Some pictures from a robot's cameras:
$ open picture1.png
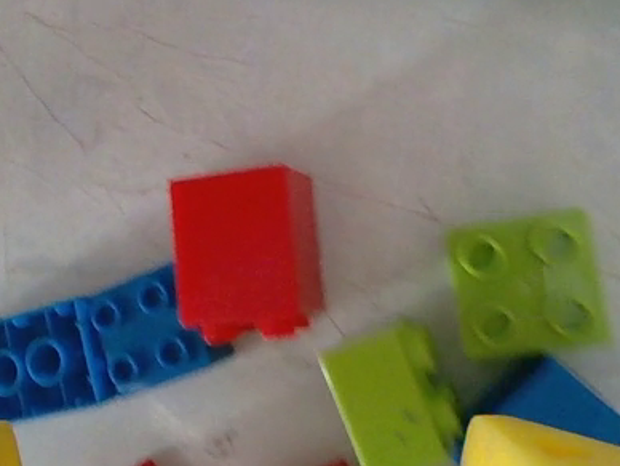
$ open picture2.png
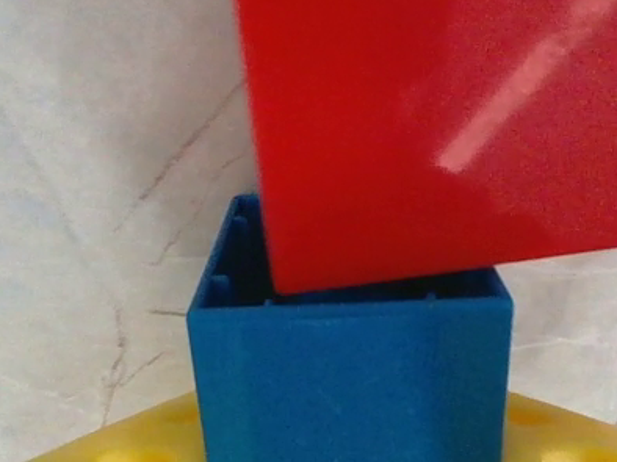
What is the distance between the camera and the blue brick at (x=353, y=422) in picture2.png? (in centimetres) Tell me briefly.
The depth is 7 cm.

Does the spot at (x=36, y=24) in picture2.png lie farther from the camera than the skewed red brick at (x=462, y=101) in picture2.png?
Yep.

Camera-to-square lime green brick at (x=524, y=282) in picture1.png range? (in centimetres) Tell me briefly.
15 cm, roughly.

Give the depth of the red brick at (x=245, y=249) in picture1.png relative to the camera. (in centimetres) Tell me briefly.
Approximately 16 cm.

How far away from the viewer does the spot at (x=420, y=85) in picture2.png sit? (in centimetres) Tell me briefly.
It's roughly 5 cm from the lens.

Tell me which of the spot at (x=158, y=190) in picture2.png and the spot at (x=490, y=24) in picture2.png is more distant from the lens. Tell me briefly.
The spot at (x=158, y=190) in picture2.png sits farther back.

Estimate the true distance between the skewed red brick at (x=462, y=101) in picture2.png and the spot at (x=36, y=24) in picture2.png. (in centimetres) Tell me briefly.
Looks like 6 cm.

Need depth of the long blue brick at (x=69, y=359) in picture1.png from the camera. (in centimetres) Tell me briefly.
Looks like 18 cm.

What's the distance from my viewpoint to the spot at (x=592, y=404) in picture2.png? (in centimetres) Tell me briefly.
11 cm, roughly.

